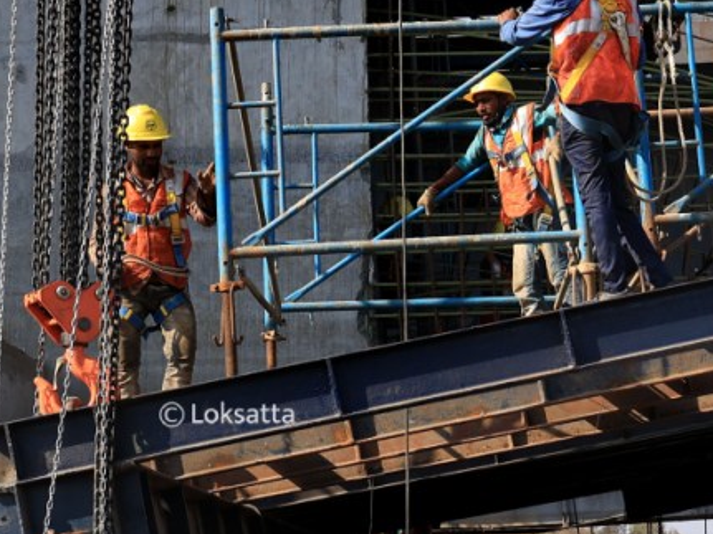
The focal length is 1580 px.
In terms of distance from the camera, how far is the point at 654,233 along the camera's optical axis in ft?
30.6

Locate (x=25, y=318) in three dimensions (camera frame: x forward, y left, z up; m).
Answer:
(14.73, 3.08, -0.48)

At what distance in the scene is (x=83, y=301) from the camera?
8.30 meters

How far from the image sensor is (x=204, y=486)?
9.20 m

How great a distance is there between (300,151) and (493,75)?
6.07m

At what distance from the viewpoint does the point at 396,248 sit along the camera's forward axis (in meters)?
8.74

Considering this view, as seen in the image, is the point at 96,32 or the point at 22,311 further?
the point at 22,311

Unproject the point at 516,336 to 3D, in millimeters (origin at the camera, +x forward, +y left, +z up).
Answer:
(7974, -814, -353)

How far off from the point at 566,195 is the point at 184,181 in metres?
2.43

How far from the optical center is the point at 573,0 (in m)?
8.35

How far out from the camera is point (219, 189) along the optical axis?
29.4ft

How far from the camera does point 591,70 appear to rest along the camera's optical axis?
8.43 meters

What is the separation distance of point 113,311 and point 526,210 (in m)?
3.83

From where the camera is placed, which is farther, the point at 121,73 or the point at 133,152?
the point at 133,152

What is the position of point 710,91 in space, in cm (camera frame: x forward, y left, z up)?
(1872, -421, 209)

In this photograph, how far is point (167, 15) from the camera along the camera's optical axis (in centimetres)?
1562

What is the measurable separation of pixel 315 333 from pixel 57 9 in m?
6.76

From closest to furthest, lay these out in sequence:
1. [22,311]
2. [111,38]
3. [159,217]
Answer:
[111,38]
[159,217]
[22,311]

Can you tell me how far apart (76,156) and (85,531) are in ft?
6.76

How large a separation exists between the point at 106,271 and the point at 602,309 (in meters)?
2.48

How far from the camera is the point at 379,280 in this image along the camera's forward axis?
53.9ft

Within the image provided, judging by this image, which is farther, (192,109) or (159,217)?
(192,109)

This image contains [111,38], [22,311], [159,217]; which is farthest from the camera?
[22,311]
